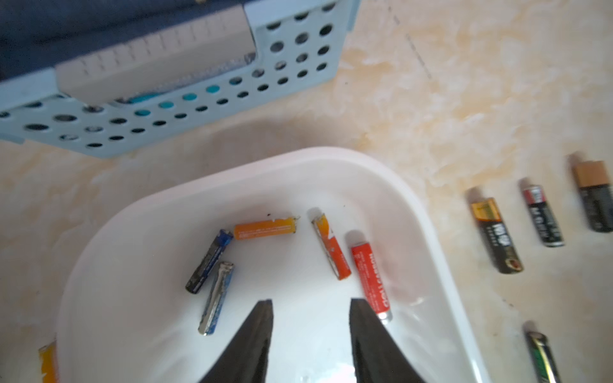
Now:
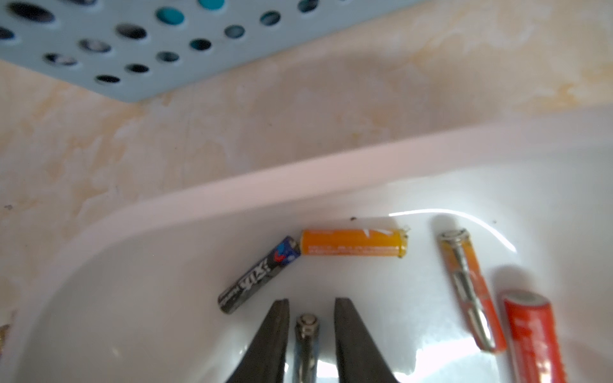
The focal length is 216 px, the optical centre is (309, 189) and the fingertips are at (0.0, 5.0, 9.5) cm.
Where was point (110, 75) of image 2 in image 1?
[97, 142]
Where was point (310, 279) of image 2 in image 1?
[241, 256]
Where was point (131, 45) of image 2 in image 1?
[116, 127]
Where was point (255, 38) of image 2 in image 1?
[193, 117]
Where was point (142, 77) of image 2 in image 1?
[118, 142]
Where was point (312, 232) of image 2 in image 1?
[240, 224]
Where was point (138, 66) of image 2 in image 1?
[117, 136]
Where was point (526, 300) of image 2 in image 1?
[358, 245]
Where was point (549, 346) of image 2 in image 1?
[367, 265]
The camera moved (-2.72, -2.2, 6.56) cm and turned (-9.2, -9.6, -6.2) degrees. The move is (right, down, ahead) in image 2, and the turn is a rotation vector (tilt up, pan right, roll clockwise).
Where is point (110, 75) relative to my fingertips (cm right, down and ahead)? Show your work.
In image 1: (97, 142)
Lens distortion: small
Without the rotation = (97, 142) rotated by (9.2, 9.6, 6.2) degrees = (157, 94)
Parallax in x = 157 - 110 = 47 px
Pixels from centre = 157 - 309 = -152 px
Depth = (focal length * move right - pixels from centre * move ahead) / parallax = (216 * (-2.72) - (-152) * 6.56) / 47 = (-587.52 - (-997.12)) / 47 = 409.6 / 47 = 8.7 cm
Right of the camera ≈ -8.1 cm
Down from the camera ≈ -4.3 cm
Offset = (right, down, depth) - fingertips = (-8.1, -4.3, 8.7) - (0.0, 5.0, 9.5) = (-8.1, -9.3, -0.8) cm
Would the fingertips close on that exact spot? no
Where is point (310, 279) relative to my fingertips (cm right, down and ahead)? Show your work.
In image 1: (241, 256)
Lens distortion: small
Without the rotation = (241, 256) rotated by (9.2, 9.6, 6.2) degrees = (276, 212)
Parallax in y = 212 - 279 = -67 px
Pixels from centre = 212 - 189 = 23 px
Depth = (focal length * move down - pixels from centre * move ahead) / parallax = (216 * (-2.2) - 23 * 6.56) / (-67) = (-475.2 - 150.88) / (-67) = -626.08 / (-67) = 9.3 cm
Right of the camera ≈ 0.0 cm
Down from the camera ≈ 3.7 cm
Offset = (right, down, depth) - fingertips = (0.0, 3.7, 9.3) - (0.0, 5.0, 9.5) = (0.0, -1.3, -0.2) cm
Would the fingertips close on that exact spot? maybe
